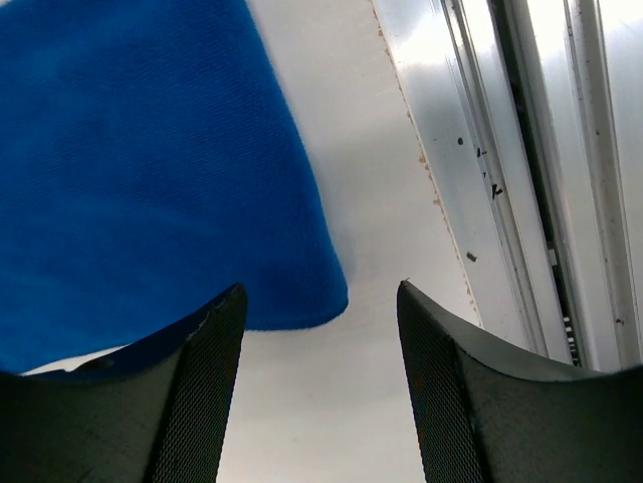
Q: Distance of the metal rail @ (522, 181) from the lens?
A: The depth is 15.9 centimeters.
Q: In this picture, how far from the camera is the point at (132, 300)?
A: Roughly 20.1 centimeters from the viewpoint.
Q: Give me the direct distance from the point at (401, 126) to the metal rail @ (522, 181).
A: Estimated: 5.6 centimeters.
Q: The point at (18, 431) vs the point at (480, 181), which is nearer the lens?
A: The point at (18, 431), I think.
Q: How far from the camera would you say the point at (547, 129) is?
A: I'd say 14.2 centimeters.
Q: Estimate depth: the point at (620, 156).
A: 14.0 centimeters.
